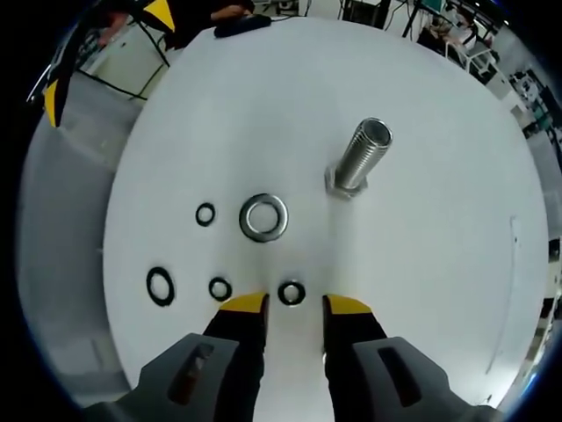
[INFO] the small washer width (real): 1.9 cm.
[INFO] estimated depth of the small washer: 12.5 cm.
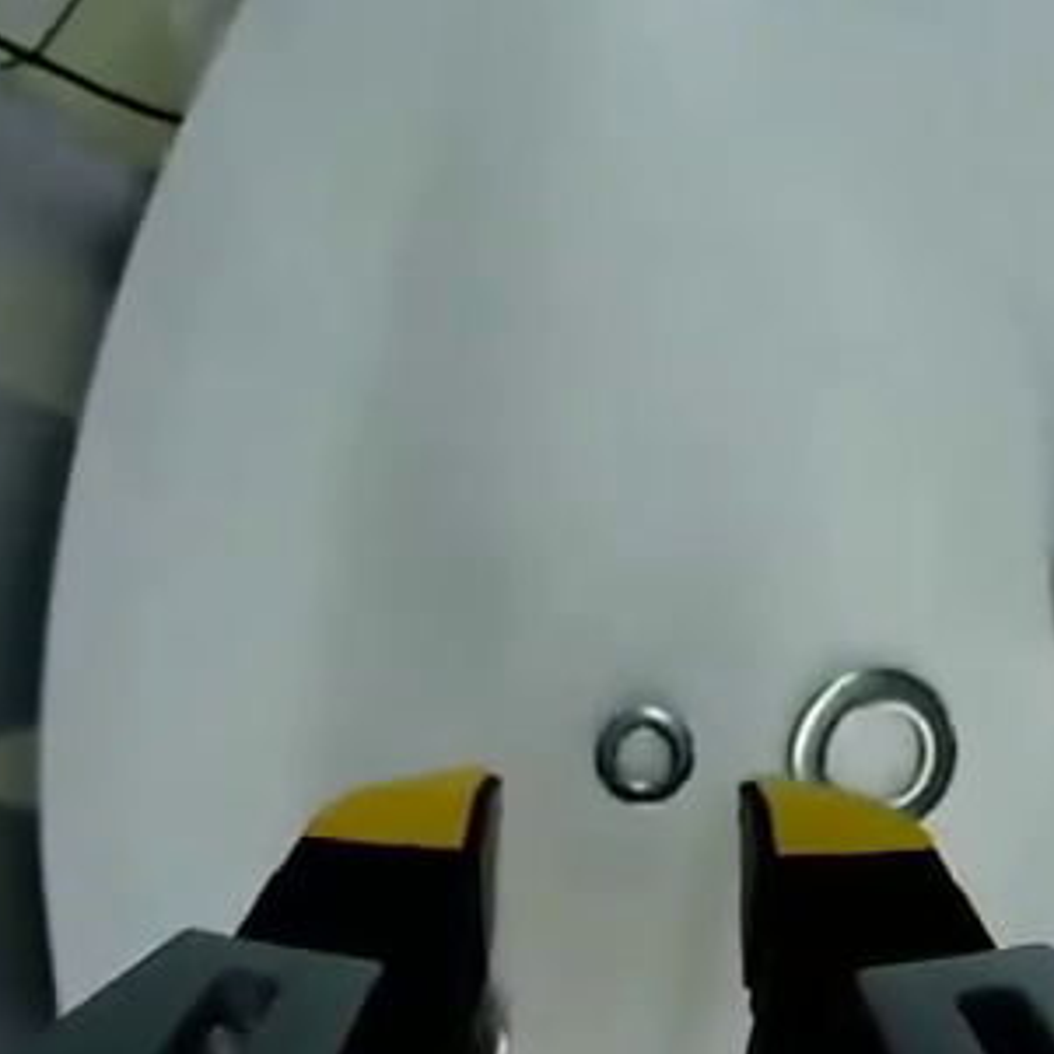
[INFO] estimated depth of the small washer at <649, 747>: 13.6 cm.
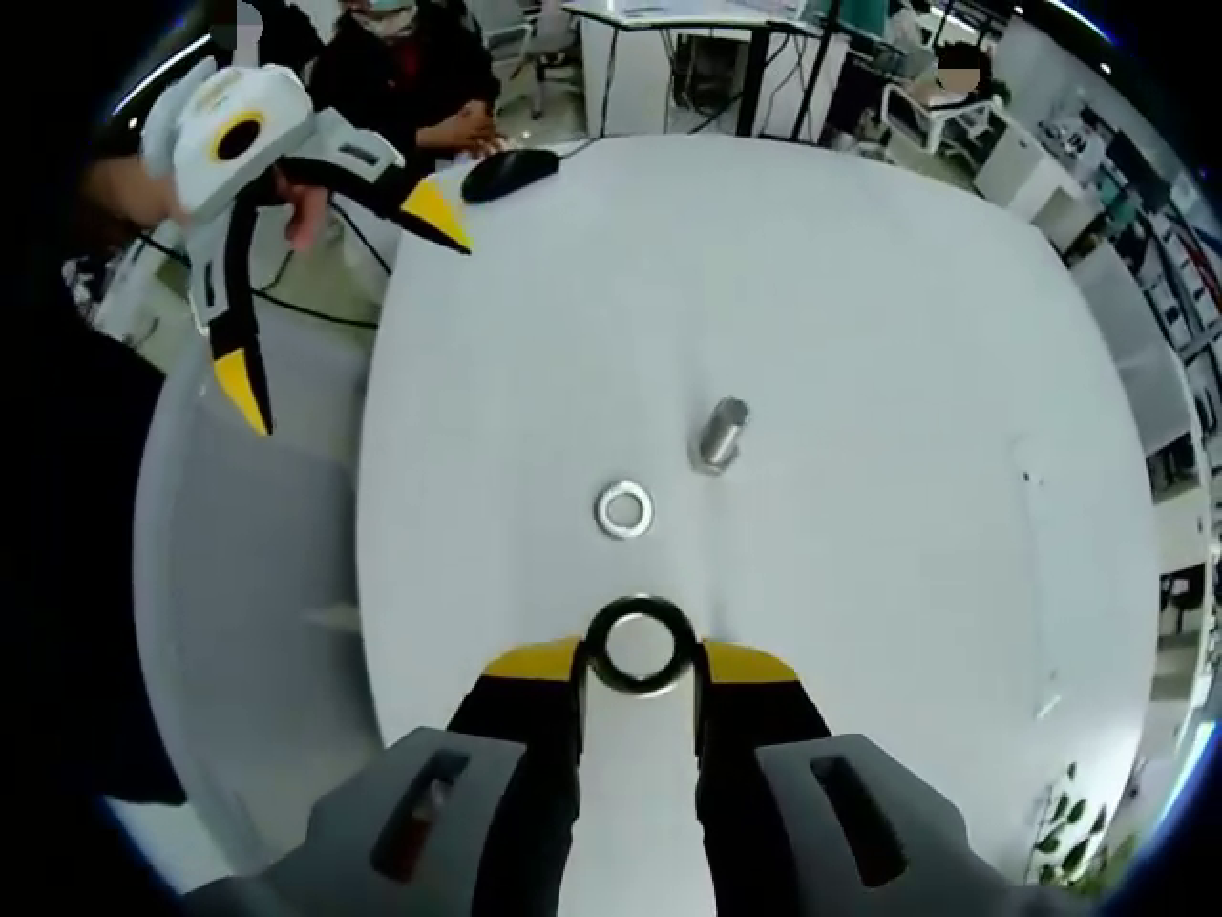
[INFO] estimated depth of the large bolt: 21.2 cm.
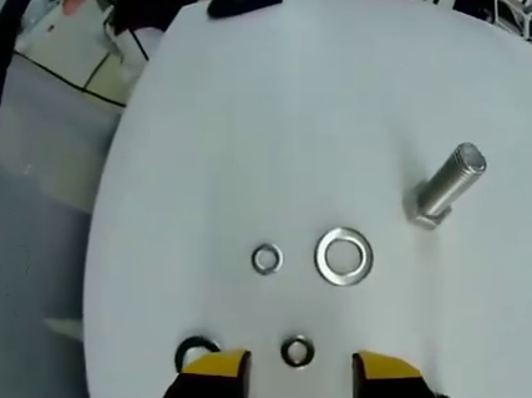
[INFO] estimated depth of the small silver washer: 14.3 cm.
